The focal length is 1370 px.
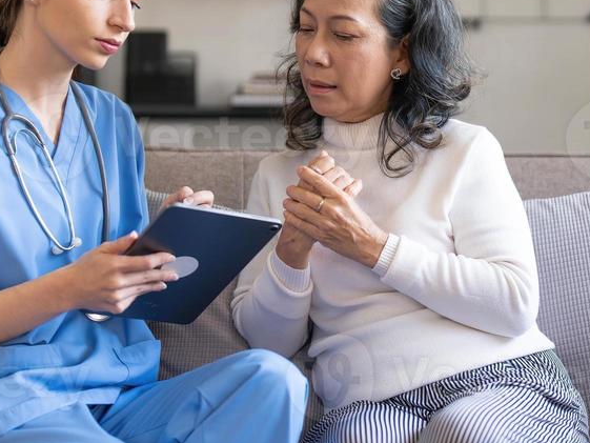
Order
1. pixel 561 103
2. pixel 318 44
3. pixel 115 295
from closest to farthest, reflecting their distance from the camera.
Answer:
pixel 115 295
pixel 318 44
pixel 561 103

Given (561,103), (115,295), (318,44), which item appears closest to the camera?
(115,295)

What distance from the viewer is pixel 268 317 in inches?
72.9

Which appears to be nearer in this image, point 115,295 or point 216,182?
point 115,295

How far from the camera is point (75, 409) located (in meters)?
1.65

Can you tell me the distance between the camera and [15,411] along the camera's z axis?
1.60 metres

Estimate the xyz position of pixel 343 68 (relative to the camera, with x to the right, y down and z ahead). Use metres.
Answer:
(0.07, -0.21, 1.86)

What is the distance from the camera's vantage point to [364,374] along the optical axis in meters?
1.78

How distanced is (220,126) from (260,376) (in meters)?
2.39

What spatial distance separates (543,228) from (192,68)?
2063 millimetres

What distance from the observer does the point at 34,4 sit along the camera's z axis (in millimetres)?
1762

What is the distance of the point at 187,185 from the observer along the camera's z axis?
212 centimetres

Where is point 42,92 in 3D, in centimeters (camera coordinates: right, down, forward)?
(-33, -17, 179)

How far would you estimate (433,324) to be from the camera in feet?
5.80

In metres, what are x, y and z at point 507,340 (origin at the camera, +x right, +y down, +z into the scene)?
(0.28, 0.16, 1.79)

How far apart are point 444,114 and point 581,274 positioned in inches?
12.6

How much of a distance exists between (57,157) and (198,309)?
0.88 ft

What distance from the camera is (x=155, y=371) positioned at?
1824 mm

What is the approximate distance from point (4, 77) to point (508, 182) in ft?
2.25

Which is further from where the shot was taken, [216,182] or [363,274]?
[216,182]

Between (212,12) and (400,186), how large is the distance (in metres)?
2.29

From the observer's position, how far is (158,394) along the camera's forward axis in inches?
66.3

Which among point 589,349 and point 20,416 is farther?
point 589,349
